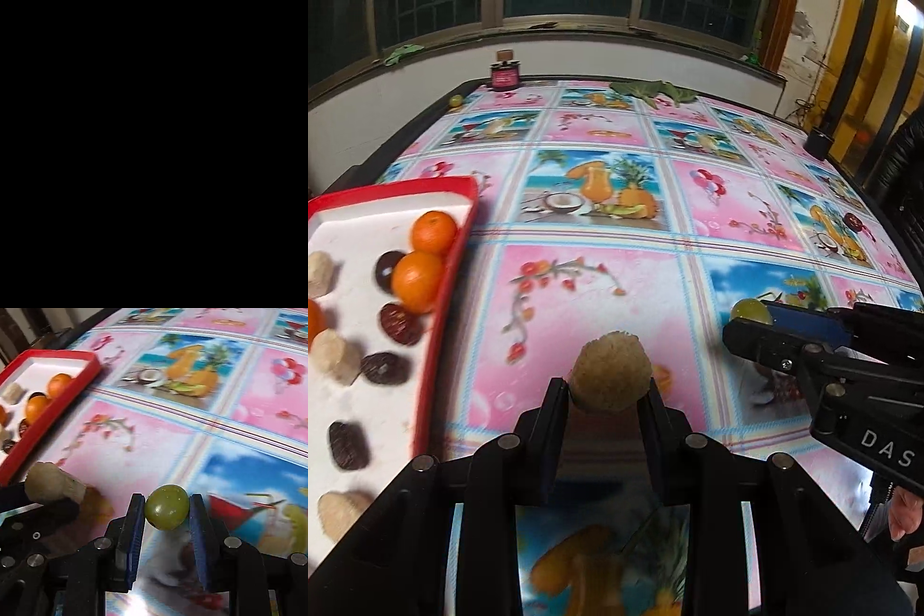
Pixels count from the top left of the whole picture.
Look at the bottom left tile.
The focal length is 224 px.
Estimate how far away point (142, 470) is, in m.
0.176
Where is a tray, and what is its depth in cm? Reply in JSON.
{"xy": [43, 425], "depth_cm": 21.4}
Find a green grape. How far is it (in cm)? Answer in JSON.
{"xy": [167, 512], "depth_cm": 11.0}
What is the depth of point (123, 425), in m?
0.211
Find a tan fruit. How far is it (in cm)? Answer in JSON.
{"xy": [50, 488], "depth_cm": 12.7}
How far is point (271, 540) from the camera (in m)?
0.123
